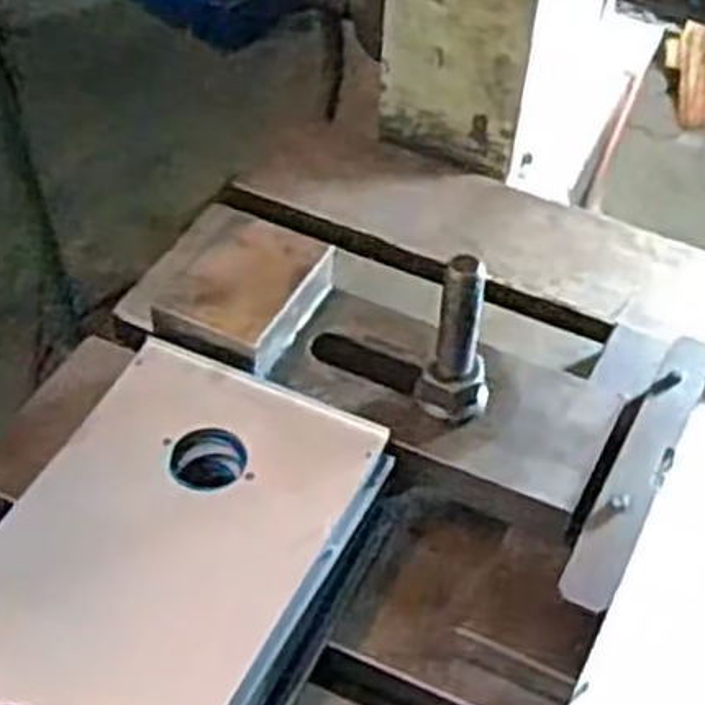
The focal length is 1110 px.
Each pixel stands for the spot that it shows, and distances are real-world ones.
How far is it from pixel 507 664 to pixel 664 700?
0.310 ft

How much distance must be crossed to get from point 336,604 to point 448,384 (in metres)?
0.129

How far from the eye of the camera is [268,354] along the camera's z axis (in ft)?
1.981

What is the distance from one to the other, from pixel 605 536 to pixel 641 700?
0.290 ft

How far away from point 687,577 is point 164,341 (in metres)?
0.302

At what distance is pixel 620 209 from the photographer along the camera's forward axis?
1913 mm

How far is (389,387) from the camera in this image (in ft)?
2.026

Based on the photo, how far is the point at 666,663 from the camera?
1.605ft

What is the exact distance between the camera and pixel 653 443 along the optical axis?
578mm

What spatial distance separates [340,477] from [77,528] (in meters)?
0.130

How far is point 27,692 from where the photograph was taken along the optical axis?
482 mm

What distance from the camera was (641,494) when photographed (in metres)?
0.554

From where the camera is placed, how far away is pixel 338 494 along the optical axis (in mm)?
547

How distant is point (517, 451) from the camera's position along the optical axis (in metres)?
0.591

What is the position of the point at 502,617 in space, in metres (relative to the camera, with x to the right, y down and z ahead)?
(0.078, 0.137, 0.557)

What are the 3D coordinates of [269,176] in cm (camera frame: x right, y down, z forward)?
(-6.0, -12.8, 84.8)

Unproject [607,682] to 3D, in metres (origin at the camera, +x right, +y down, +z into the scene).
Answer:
(0.115, 0.149, 0.480)

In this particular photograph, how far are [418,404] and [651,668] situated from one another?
194 millimetres
